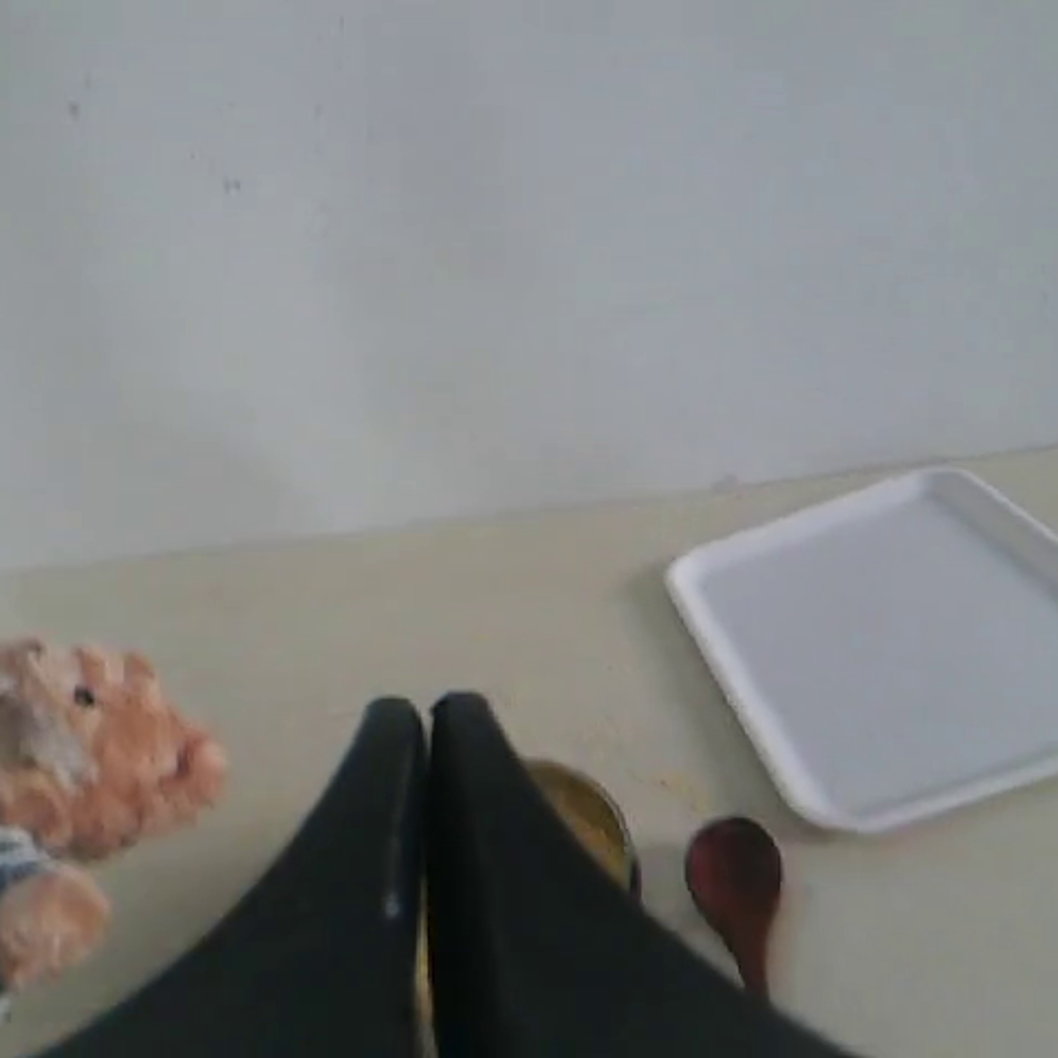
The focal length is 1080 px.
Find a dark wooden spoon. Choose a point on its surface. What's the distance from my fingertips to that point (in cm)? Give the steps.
Where the fingertips would meet: pixel (424, 772), depth ≈ 12.0 cm
Dark wooden spoon: pixel (730, 860), depth ≈ 48.2 cm
Forward = object depth − fingertip depth = 48.2 − 12.0 = 36.2 cm
Right of the fingertips ≈ 13.3 cm
Down from the fingertips ≈ 13.4 cm
Distance = √(forward² + right² + down²) = √(36.2² + 13.3² + 13.4²) = 40.8 cm
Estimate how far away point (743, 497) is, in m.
0.766
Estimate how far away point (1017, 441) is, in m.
0.690
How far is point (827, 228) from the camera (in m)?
0.646
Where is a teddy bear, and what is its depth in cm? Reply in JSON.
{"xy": [73, 761], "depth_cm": 50.2}
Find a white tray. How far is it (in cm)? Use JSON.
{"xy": [922, 655], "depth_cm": 56.5}
